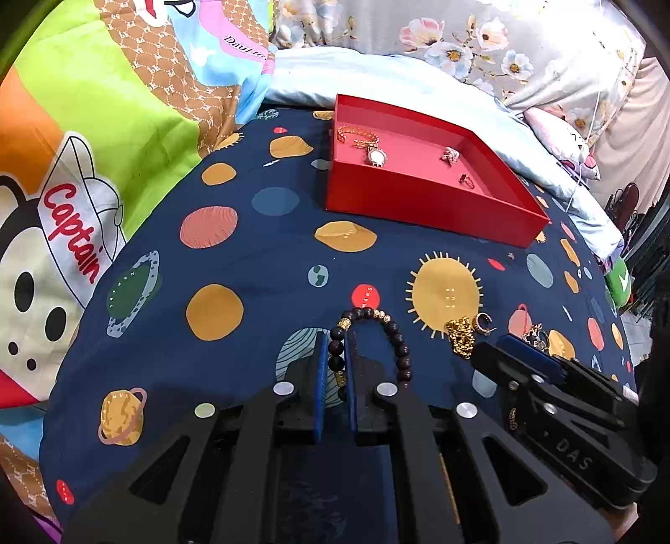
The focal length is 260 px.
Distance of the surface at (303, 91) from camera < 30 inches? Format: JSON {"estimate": true}
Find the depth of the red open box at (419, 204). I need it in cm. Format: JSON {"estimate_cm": 20.4}
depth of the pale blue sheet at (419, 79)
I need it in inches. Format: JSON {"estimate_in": 28.8}
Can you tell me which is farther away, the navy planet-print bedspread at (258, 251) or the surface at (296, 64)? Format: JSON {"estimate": "surface at (296, 64)"}
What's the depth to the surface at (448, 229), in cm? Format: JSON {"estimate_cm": 22.7}
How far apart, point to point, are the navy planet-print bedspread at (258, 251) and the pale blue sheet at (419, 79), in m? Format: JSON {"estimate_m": 0.973}
